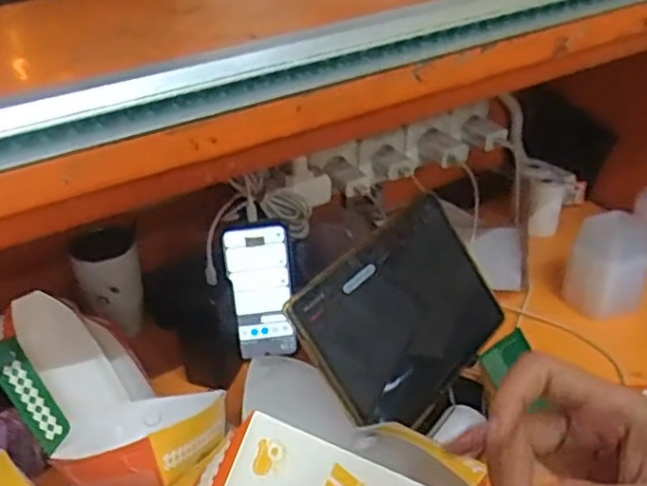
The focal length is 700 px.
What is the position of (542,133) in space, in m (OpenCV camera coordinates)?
(0.322, -0.160, 1.088)

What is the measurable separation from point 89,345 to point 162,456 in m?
0.154

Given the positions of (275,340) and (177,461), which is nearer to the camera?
(177,461)

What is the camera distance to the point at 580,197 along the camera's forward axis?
44.67 inches

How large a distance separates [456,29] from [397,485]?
354 mm

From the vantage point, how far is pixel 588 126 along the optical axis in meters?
1.083

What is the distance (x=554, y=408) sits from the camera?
0.941 ft

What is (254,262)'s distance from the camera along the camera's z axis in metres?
0.805

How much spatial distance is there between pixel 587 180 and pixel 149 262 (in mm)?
712

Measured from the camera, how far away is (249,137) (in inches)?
17.27

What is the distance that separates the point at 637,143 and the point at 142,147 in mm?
924

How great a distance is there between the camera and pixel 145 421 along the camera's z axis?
64.8 cm

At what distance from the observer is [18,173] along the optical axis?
14.03 inches

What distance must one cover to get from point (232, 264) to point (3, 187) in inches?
17.92

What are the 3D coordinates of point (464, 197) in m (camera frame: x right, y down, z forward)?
(0.217, -0.069, 1.125)

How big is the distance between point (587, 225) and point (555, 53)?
1.175ft

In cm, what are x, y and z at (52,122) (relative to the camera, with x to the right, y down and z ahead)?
(-15.0, -6.6, 37.8)

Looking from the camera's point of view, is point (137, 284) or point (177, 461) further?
point (137, 284)

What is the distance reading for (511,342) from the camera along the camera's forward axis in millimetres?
654

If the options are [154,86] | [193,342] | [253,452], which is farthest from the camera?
[193,342]

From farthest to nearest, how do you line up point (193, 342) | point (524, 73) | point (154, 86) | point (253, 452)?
1. point (193, 342)
2. point (524, 73)
3. point (154, 86)
4. point (253, 452)

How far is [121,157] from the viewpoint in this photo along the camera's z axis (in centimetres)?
38.9

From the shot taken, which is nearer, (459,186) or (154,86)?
(154,86)
